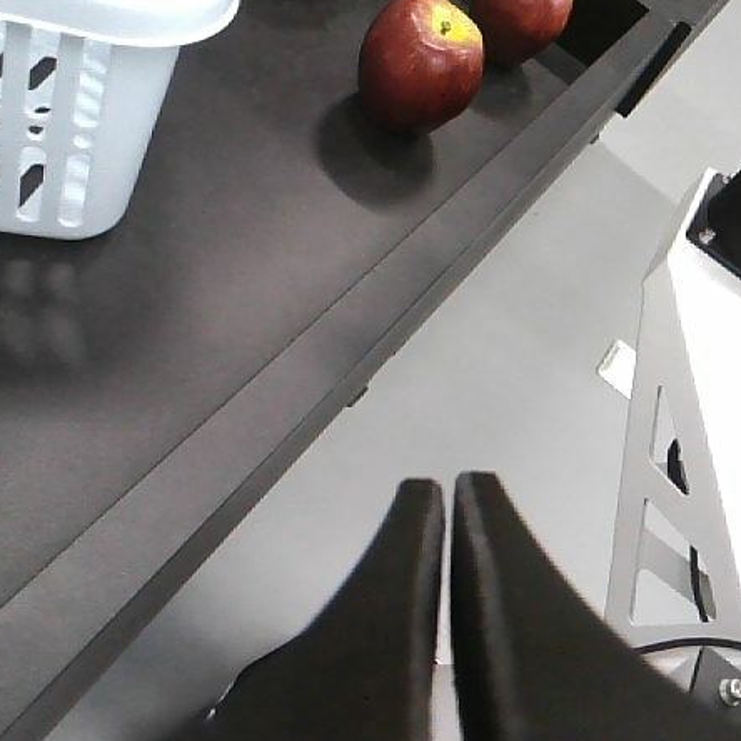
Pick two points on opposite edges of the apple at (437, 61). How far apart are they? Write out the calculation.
Actual span: about 7.9 cm
Edge pixels: (359, 61), (483, 61)
Apparent span = 483 - 359 = 124 px
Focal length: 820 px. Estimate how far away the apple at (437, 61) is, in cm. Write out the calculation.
Depth = focal length * actual span / apparent span = 820 * 7.9 / 124 = 52.2 cm
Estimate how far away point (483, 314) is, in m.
1.57
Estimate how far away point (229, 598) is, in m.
1.09
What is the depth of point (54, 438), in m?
0.33
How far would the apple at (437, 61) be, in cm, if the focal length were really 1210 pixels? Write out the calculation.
Depth = focal length * actual span / apparent span = 1210 * 7.9 / 124 = 77.1 cm
